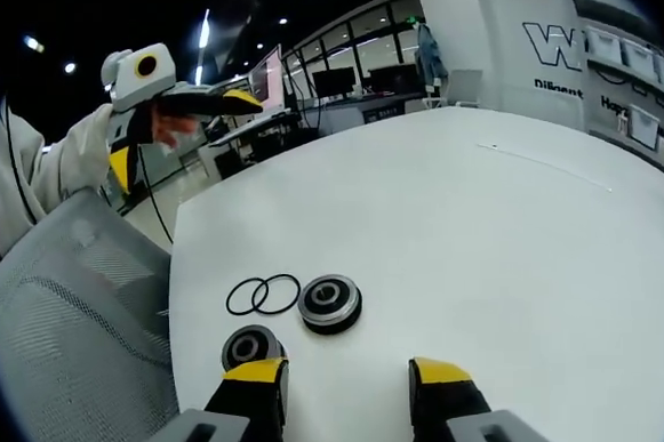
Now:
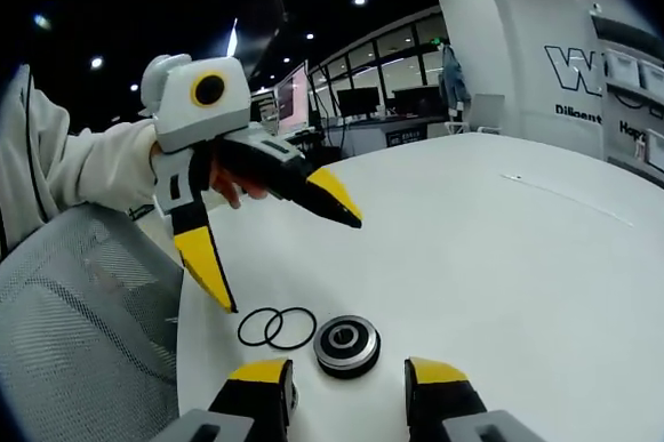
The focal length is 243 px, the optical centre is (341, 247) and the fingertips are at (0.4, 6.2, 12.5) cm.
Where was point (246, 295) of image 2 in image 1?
[231, 268]
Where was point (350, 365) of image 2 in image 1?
[333, 320]
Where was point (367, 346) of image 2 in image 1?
[349, 300]
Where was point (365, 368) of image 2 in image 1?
[347, 322]
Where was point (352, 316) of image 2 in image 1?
[333, 275]
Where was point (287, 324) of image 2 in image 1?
[273, 291]
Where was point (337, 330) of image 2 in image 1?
[319, 288]
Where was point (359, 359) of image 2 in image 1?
[341, 313]
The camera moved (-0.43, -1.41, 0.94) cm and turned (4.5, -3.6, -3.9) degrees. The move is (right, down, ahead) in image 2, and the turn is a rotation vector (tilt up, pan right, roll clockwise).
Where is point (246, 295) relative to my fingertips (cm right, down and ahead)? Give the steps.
Match in image 1: (231, 268)
Lens distortion: too large to triangulate
Depth by eye ≈ 23.4 cm
Right of the camera ≈ -9.8 cm
Down from the camera ≈ 4.9 cm
Offset = (right, down, depth) - fingertips = (-9.8, 4.9, 23.4) - (0.4, 6.2, 12.5) = (-10.2, -1.3, 10.9) cm
Is that point where the fingertips would close? no
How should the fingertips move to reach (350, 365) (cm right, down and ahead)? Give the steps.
Match in image 1: (333, 320)
Lens distortion: too large to triangulate
Depth by eye ≈ 13.1 cm
Right of the camera ≈ 0.5 cm
Down from the camera ≈ 7.0 cm
Offset = (right, down, depth) - fingertips = (0.5, 7.0, 13.1) - (0.4, 6.2, 12.5) = (0.1, 0.8, 0.6) cm
Is that point where the fingertips would close? maybe
